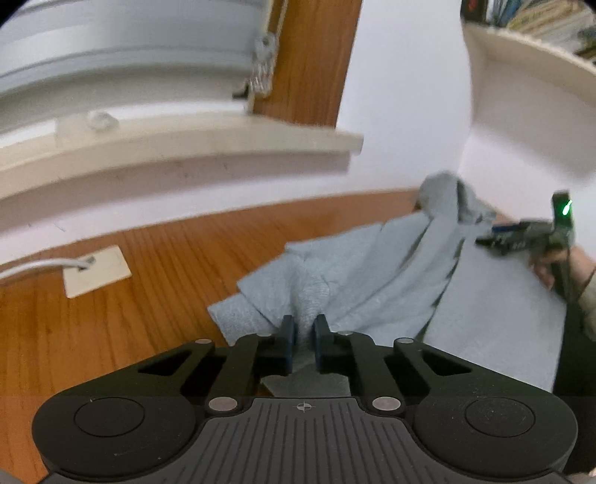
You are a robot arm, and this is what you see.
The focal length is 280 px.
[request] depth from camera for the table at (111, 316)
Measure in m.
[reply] The depth is 0.170 meters.
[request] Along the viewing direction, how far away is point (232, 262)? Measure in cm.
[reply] Depth: 26.1 centimeters.
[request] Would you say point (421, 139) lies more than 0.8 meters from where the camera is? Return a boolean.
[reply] false
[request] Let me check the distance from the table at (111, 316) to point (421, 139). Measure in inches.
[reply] Close to 25.2 inches.
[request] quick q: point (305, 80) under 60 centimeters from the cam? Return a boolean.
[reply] true
